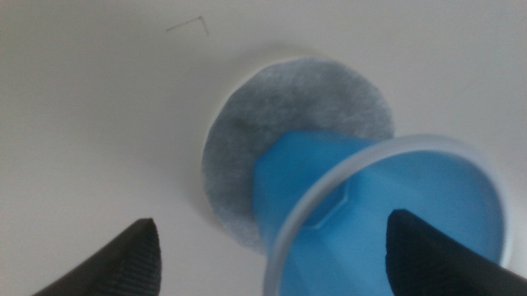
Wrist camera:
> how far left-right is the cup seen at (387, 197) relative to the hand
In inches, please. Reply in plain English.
With respect to the gripper tips, the lateral displacement of the cup seen at (387, 197) is 2.4 inches right.
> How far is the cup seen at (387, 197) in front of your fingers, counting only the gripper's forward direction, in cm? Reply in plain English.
The forward distance from the fingertips along the tool axis to the cup seen at (387, 197) is 7.1 centimeters.
